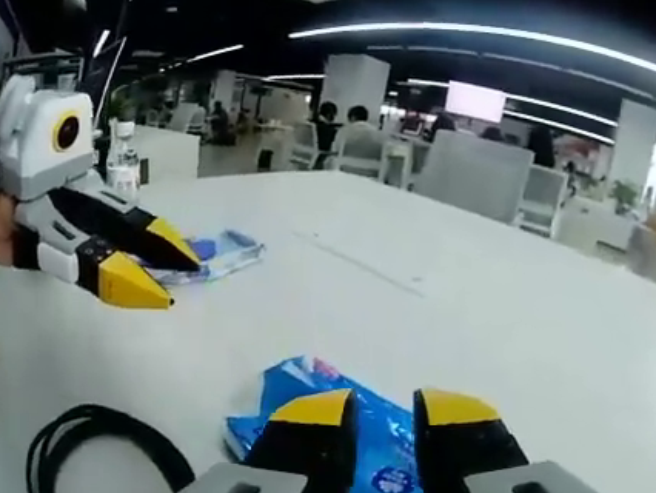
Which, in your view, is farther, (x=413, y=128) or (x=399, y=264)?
(x=413, y=128)

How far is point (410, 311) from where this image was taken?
1.238 feet

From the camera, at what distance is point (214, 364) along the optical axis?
0.262m

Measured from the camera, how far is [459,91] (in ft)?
9.667

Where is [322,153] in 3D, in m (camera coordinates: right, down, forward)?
(-0.075, -1.024, 3.517)

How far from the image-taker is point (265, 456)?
0.068m

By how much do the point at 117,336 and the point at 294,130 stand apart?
3.900m

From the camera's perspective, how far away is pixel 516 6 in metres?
2.367

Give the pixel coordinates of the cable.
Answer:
(88, 464)

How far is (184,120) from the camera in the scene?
2.477 meters

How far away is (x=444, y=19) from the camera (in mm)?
3233

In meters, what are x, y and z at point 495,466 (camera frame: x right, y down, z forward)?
(0.037, 0.053, 0.057)

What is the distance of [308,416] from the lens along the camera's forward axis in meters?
0.088

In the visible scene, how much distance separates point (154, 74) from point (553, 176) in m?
5.966

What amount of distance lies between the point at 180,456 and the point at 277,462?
15.0 centimetres

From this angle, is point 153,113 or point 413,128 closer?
point 413,128

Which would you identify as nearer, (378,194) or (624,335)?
(624,335)

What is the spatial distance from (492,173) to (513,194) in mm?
133
